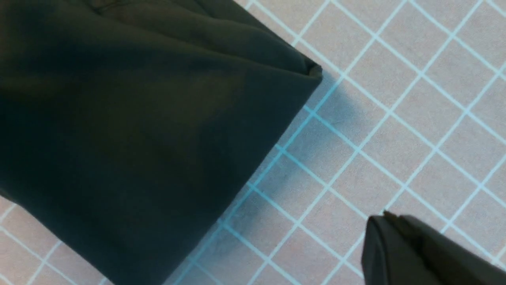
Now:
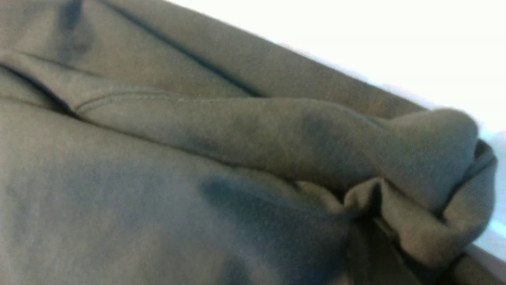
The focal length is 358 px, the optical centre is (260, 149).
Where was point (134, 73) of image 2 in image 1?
out of view
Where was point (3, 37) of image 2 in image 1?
out of view
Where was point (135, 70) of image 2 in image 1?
out of view
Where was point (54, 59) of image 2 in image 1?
out of view
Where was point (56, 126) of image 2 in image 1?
out of view
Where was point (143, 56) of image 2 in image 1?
out of view
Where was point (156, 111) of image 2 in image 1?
out of view
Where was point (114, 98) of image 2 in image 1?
out of view
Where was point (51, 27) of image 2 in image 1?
out of view
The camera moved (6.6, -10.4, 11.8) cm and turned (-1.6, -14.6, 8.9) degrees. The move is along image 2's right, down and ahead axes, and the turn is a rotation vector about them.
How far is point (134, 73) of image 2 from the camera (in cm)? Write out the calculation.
In image 1: out of view, so can't triangulate
Depth ≈ 15.7 cm
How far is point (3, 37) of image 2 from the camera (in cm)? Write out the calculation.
In image 1: out of view, so can't triangulate
Depth ≈ 18.0 cm
